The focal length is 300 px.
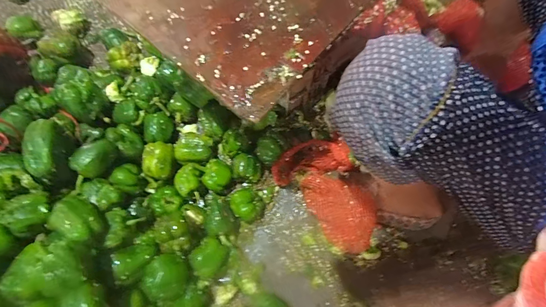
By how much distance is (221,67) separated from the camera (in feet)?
1.257

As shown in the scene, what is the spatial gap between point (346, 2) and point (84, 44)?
2.426 feet

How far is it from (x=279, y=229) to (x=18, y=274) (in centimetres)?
43.8

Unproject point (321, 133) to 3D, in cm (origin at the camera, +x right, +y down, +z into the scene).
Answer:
(11.4, -4.6, 69.0)

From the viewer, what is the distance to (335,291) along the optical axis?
58.2 centimetres

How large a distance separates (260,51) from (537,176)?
1.062ft

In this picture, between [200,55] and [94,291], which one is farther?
[94,291]

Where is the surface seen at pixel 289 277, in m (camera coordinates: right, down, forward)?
(0.033, 0.247, 0.592)

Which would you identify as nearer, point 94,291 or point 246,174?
point 94,291

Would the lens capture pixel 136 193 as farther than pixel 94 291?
Yes

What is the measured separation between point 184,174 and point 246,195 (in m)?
0.136

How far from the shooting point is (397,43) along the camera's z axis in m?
0.275

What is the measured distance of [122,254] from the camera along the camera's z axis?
515mm

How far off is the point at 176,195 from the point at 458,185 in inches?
19.48

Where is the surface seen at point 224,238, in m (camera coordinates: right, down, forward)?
(-0.092, 0.163, 0.568)

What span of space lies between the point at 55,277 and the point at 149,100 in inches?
14.23

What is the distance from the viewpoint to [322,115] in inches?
27.73

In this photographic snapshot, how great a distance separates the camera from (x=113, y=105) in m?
0.655

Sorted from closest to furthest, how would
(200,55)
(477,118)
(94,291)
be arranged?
(477,118) → (200,55) → (94,291)

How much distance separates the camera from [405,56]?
26.6 centimetres

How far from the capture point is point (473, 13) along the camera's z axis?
70.8 centimetres

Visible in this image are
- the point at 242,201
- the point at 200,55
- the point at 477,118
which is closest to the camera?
the point at 477,118

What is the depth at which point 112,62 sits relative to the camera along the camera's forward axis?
69.7 cm
